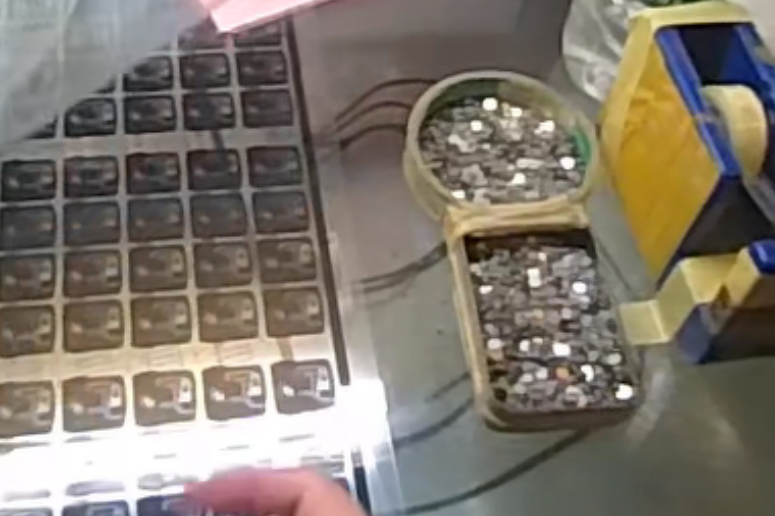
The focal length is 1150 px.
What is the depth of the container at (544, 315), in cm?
46.7
